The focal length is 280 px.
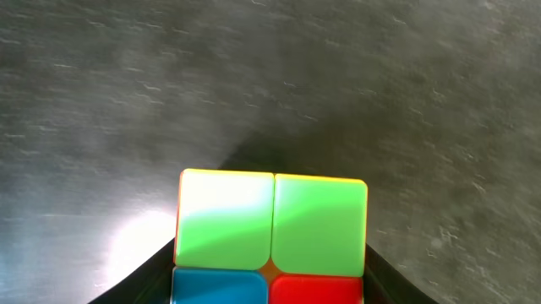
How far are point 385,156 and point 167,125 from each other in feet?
0.336

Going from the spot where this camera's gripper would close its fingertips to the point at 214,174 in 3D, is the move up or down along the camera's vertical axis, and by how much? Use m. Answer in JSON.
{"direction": "up", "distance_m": 0.025}

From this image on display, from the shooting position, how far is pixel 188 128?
12.6 centimetres

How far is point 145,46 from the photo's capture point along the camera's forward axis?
12.7 cm

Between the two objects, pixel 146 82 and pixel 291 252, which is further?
pixel 146 82

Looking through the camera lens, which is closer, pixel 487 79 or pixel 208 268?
pixel 208 268

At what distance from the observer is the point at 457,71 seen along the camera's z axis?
0.444 ft

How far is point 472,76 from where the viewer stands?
136 mm

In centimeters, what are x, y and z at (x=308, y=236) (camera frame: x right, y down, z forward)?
(1.1, 2.2, 7.5)

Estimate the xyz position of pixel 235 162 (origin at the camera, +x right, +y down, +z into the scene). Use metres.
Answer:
(-0.015, 0.004, 0.126)

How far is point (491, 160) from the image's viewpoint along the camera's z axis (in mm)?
133

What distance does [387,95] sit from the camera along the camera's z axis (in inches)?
5.22

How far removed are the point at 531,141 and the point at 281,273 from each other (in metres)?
0.145

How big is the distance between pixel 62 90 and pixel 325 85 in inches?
4.74

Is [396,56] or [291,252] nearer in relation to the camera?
[291,252]

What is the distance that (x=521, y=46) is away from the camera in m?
0.138

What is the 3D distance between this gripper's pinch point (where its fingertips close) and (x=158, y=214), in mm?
55

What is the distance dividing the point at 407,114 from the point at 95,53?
0.486 feet

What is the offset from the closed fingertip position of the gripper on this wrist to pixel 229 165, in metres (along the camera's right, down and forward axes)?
(-0.018, -0.025, 0.027)

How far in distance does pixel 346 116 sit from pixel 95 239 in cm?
12.6

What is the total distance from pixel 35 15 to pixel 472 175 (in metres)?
0.217

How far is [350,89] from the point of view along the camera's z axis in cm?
13.2

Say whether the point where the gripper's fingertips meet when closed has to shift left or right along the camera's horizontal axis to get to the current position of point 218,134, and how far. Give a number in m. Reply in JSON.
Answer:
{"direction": "left", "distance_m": 0.023}

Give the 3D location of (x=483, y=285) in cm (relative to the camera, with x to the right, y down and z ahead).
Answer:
(10.1, 6.2, 12.9)

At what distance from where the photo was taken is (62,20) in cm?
12.5
